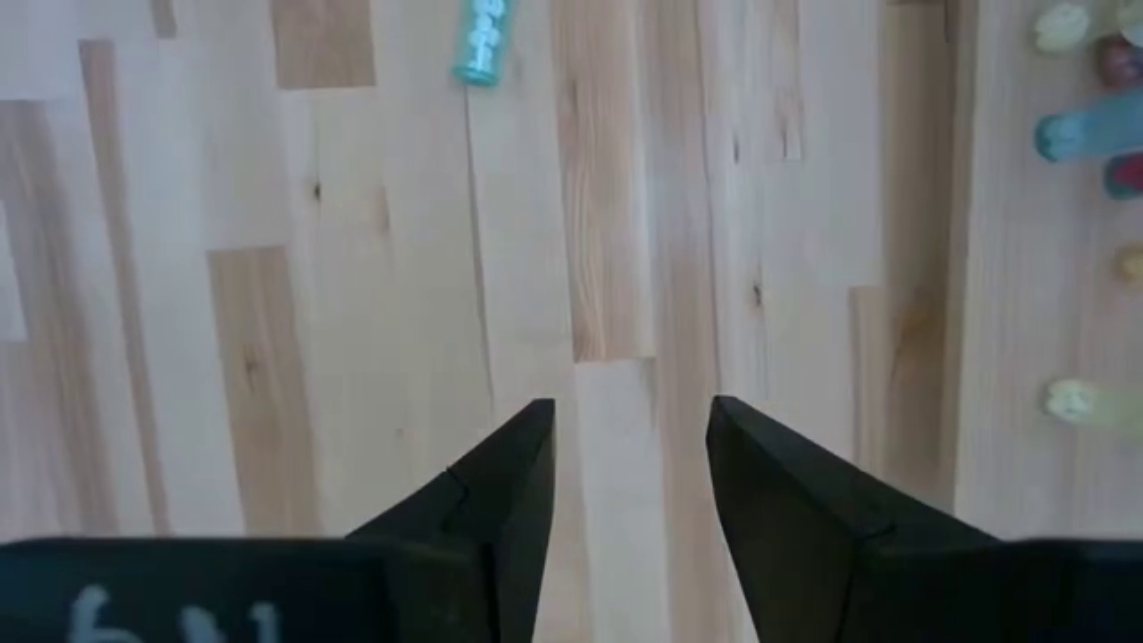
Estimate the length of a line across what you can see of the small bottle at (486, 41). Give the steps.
Actual size ≈ 2.3 cm
Edges: (459, 37), (507, 45)
Apparent size = √((507 − 459)² + (45 − 37)²) = 49 px
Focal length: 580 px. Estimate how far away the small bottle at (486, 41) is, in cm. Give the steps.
Depth = focal length × actual size / apparent size = 580 × 2.3 / 49 = 27.2 cm
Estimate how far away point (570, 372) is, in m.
0.308
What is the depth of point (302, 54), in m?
0.278
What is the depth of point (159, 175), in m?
0.276
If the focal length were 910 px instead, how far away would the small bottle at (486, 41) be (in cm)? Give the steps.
Depth = focal length × actual size / apparent size = 910 × 2.3 / 49 = 42.7 cm
